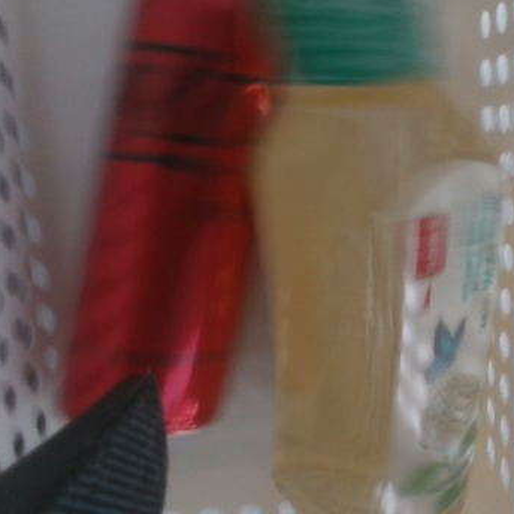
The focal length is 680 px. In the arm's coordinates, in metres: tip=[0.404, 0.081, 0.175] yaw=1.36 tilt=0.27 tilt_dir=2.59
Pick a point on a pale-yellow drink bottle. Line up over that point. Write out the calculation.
Pale-yellow drink bottle: pixel (360, 289)
Where the gripper would land: (351, 348)
Gap right in the picture ≈ 0.003 m
Gap up in the picture ≈ 0.015 m
Picture right, in the arm's axes = (cos(yaw), sin(yaw)) = (cos(1.36), sin(1.36)) = (0.209, 0.978)
Picture up, in the arm's axes = (-sin(yaw), cos(yaw)) = (-0.978, 0.209)
Move = gap right · picture right + gap up · picture up = 0.003 · (0.209, 0.978) + 0.015 · (-0.978, 0.209) = (-0.014, 0.006) m
New position = tip + move = (0.404, 0.081) + (-0.014, 0.006) = (0.390, 0.087) m
Distance to move = √((-0.014)² + 0.006²) = 0.015 m
Lined up to begin with (within 0.02 m)? 0.015 < 0.02, so yes
